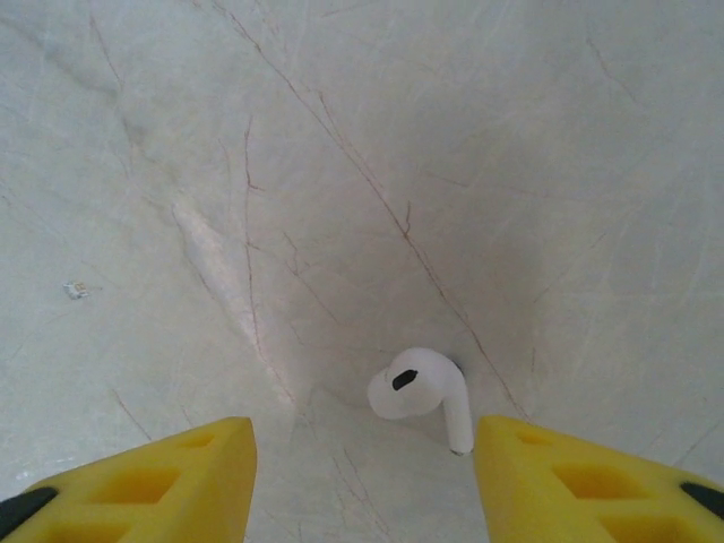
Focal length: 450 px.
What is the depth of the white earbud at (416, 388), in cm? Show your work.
Physical size: about 2.6 cm
Edge pixels: (381, 371), (470, 414)
Size in the image = sqrt((470 - 381)^2 + (414 - 371)^2) = 99 px
Distance = focal length * physical size / size in the image = 450 * 2.6 / 99 = 11.8 cm
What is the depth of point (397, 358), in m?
0.114
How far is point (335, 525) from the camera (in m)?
0.134
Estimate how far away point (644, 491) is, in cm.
6.2
